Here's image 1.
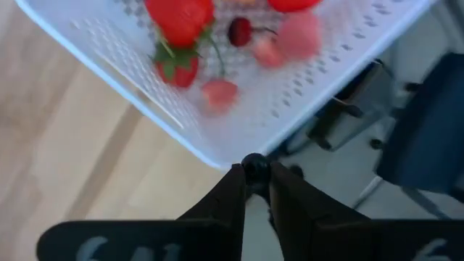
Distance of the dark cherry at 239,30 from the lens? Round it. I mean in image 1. The distance between the lens and the dark cherry at 239,30 is 18 cm.
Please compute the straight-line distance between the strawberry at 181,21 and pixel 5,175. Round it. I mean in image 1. A straight line from the strawberry at 181,21 to pixel 5,175 would be 19 cm long.
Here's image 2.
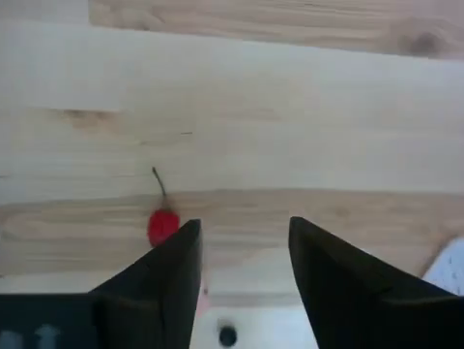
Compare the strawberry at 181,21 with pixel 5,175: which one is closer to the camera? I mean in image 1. Looking at the strawberry at 181,21 and pixel 5,175, the camera sits closer to the strawberry at 181,21.
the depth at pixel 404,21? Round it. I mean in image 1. Looking through the camera, pixel 404,21 is about 14 cm away.
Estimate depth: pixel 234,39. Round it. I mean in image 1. Pixel 234,39 appears at a camera distance of 19 cm.
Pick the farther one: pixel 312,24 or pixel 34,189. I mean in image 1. Of pixel 312,24 and pixel 34,189, the more remote from the camera is pixel 34,189.
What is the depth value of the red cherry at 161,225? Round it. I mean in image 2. The distance from the camera to the red cherry at 161,225 is 20 cm.
